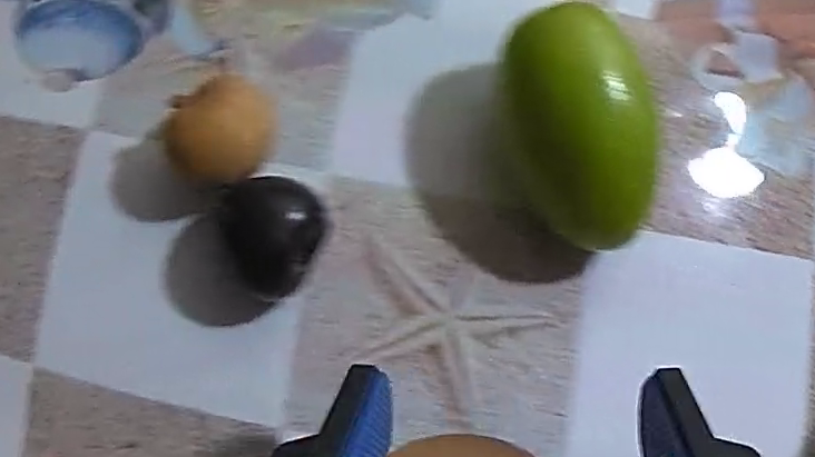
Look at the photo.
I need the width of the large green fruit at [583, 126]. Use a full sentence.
To grasp the large green fruit at [583, 126], the gripper must open about 3.4 cm.
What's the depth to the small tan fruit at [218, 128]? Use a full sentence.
In camera coordinates, the small tan fruit at [218, 128] has a depth of 13.8 cm.
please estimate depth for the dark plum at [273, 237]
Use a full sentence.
The dark plum at [273, 237] sits 13.7 cm from the camera.
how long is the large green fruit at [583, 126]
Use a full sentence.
The true length of the large green fruit at [583, 126], not its pixel size, is 5.7 cm.
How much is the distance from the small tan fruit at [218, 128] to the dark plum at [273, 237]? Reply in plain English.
Straight-line distance, the small tan fruit at [218, 128] to the dark plum at [273, 237]: 2.7 cm.
